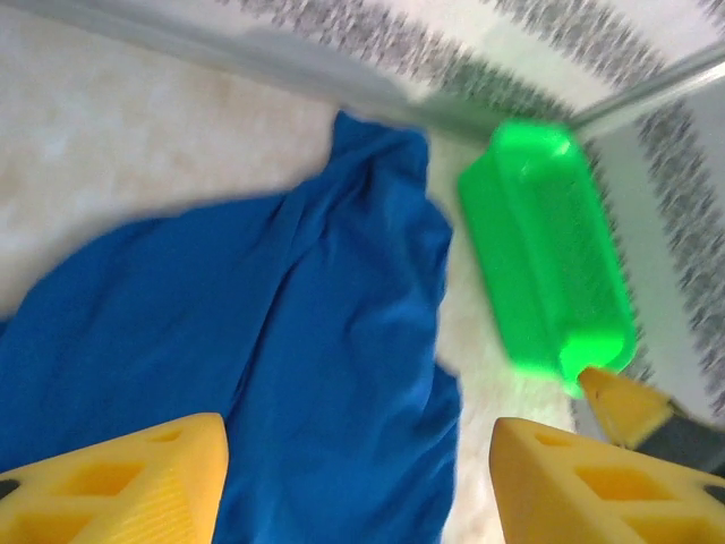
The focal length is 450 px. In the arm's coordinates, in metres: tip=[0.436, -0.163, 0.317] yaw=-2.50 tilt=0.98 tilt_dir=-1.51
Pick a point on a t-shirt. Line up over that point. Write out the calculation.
T-shirt: pixel (295, 329)
Spot straight below the gripper: (95, 424)
Gap right in the image ≈ 0.157 m
Gap up in the image ≈ 0.088 m
Image right, in the arm's axes = (cos(yaw), sin(yaw)) = (cos(-2.50), sin(-2.50)) = (-0.801, -0.598)
Image up, in the arm's axes = (-sin(yaw), cos(yaw)) = (0.598, -0.801)
Move = gap right × image right + gap up × image up = 0.157 × (-0.801, -0.598) + 0.088 × (0.598, -0.801) = (-0.073, -0.164) m
Target = tip + move = (0.436, -0.163) + (-0.073, -0.164) = (0.363, -0.327) m
Distance to move = √((-0.073)² + (-0.164)²) = 0.180 m
Lined up already (within 0.02 m)? 0.180 ≥ 0.02, so no
